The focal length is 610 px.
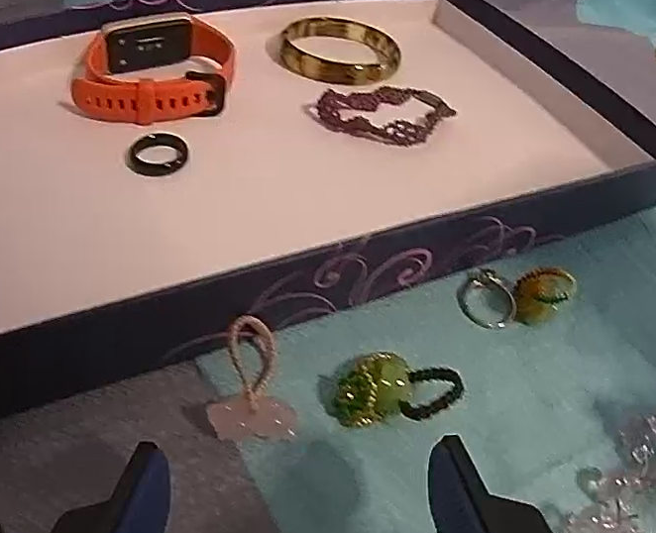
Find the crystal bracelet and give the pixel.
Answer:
(653, 498)

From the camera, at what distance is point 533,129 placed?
10.96 inches

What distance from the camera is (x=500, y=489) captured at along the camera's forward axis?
14.6 cm

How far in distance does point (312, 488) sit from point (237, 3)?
24.0 cm

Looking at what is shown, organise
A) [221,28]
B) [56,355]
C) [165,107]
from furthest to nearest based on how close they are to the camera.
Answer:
1. [221,28]
2. [165,107]
3. [56,355]

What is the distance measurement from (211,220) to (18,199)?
0.230ft

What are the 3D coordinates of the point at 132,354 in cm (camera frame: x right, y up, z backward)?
(-4.9, -2.2, -14.6)

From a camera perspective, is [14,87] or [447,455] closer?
[447,455]

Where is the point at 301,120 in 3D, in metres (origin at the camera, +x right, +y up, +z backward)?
(-0.011, 0.061, -0.249)

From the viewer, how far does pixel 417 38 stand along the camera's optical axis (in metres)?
0.331

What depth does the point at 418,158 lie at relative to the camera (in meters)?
0.242

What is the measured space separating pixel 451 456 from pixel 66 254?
132 millimetres

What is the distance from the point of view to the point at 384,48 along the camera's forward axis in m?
0.303

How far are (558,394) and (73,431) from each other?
0.448 feet

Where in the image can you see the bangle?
[339, 50]

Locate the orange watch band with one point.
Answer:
(153, 77)

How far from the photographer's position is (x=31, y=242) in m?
0.180

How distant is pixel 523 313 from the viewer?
187mm

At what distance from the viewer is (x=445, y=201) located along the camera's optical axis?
0.738 ft

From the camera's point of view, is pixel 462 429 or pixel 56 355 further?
pixel 462 429
